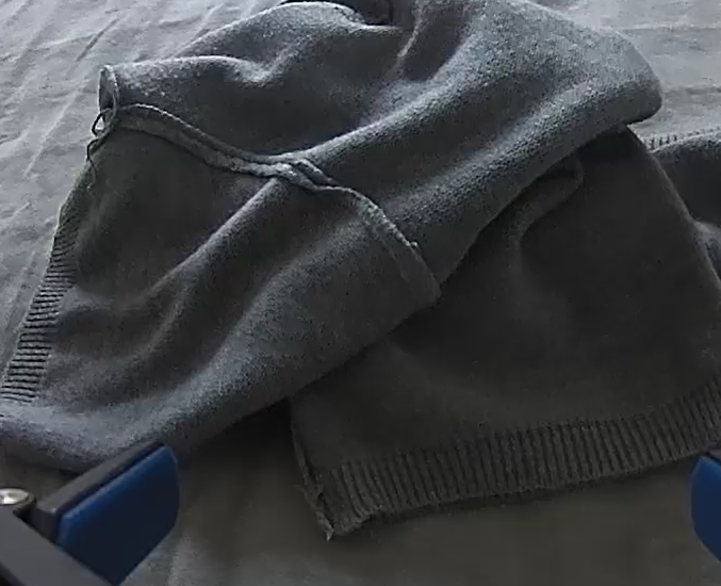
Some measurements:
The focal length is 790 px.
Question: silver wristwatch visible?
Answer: No

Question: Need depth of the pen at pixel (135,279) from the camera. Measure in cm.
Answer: No pen in view

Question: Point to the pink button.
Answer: Not found

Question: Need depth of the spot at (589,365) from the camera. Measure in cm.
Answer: About 24.9 cm

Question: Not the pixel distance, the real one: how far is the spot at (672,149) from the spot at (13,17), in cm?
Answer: About 47.3 cm

